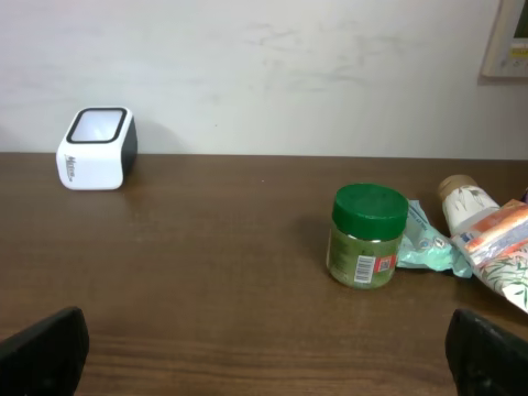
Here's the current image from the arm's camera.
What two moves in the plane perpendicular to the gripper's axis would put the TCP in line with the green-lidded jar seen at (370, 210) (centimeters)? Right: 9.2cm; down: 7.0cm.
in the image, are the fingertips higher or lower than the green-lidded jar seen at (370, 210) Lower.
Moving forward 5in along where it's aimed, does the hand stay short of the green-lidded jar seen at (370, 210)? Yes.
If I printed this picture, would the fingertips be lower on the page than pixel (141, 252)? Yes.
